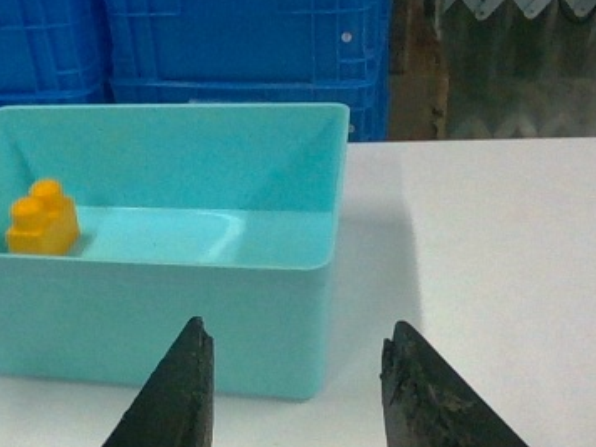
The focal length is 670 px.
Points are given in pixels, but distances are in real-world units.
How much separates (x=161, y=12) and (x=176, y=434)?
0.697 meters

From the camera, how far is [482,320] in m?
0.463

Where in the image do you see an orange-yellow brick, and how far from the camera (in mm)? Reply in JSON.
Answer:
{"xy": [42, 221], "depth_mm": 492}

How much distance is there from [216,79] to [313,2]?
0.458 feet

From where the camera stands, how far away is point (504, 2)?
1.384 metres

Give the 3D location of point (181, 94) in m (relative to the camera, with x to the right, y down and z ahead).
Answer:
(-0.134, -0.146, 0.749)

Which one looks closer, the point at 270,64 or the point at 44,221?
the point at 44,221

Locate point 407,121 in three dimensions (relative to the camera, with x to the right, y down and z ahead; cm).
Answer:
(17.3, -16.5, 110.2)

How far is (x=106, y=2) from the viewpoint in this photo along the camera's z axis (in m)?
0.717

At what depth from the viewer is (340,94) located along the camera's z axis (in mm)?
726

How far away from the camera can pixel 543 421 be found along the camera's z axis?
1.273 ft

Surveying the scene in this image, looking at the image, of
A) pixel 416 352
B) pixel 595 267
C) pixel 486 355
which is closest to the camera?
pixel 416 352

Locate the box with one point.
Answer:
(91, 303)

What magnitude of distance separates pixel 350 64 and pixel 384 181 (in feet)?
0.503

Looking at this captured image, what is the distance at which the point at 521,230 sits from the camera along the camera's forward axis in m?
0.557

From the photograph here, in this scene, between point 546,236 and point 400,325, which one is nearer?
point 400,325

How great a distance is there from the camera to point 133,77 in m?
0.757

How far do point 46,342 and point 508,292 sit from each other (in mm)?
312

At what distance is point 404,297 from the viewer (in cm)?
48.4
